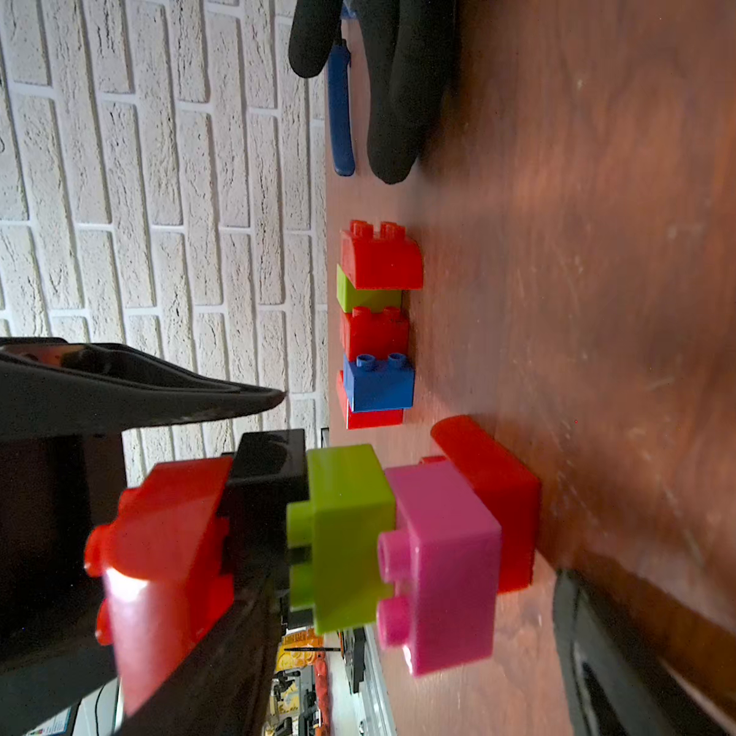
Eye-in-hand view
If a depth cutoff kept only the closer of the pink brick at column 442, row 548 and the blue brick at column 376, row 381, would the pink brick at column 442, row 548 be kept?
yes
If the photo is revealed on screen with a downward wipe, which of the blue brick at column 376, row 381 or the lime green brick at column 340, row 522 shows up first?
the blue brick
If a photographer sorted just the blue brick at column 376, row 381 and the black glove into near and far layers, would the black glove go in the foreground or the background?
the foreground
